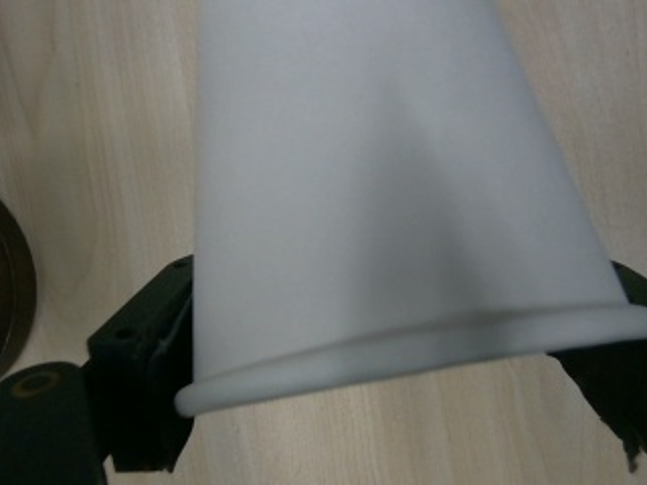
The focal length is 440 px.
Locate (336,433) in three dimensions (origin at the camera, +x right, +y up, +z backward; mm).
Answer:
(6, -77, -177)

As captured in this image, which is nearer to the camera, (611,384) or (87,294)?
(611,384)

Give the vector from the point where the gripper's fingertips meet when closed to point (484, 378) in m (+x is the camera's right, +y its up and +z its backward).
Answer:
(0.045, -0.046, -0.055)

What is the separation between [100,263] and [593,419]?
208 millimetres

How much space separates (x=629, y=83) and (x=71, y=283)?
0.235 metres

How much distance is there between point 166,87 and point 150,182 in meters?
0.039

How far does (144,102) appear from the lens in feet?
0.602

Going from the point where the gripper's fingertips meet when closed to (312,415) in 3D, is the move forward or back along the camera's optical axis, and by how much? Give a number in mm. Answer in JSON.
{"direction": "forward", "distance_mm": 66}

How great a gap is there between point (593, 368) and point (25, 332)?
21.2cm

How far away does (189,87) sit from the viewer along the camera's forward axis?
0.592 feet

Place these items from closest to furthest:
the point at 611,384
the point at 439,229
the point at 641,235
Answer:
1. the point at 439,229
2. the point at 611,384
3. the point at 641,235

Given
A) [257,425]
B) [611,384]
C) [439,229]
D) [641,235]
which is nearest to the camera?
[439,229]

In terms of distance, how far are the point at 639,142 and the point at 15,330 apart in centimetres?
25.7

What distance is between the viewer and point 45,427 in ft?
0.172

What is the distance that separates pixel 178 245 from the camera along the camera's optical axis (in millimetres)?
184

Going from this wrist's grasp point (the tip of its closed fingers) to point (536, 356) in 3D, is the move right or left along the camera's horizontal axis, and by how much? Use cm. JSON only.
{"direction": "right", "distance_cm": 6.5}

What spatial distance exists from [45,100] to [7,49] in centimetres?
2.7

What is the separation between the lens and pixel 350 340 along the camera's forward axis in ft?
0.150

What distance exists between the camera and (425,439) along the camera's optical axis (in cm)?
17.1

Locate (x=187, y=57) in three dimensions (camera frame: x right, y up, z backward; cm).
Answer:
(-5.4, 7.4, -18.0)

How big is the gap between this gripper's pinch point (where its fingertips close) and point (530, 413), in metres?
0.101

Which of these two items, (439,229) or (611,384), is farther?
(611,384)

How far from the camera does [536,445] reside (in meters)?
0.165

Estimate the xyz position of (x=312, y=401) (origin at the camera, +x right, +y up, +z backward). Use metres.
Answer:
(-0.004, -0.064, -0.178)

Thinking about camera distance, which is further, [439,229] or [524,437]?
[524,437]

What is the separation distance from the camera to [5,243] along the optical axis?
186 mm

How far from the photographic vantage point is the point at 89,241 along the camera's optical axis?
19.0cm
